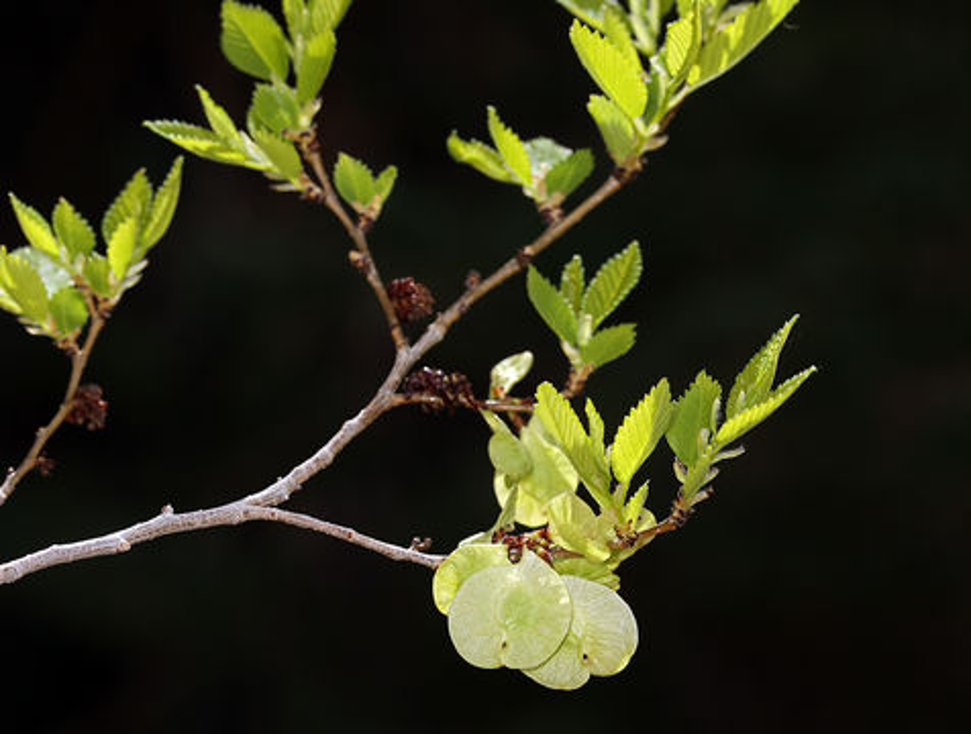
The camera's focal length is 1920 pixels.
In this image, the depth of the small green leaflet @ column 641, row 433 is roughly 0.19 meters.
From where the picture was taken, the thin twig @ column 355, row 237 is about 0.22 meters away.
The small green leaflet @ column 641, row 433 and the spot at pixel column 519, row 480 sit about 0.02 meters from each other.
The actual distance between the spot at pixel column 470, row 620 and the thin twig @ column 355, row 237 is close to 0.05 meters.
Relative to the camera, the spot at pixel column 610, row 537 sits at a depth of 0.20 meters.
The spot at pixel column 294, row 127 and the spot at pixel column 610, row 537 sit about 0.06 meters from each other.
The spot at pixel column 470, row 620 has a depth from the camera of 0.20 meters.
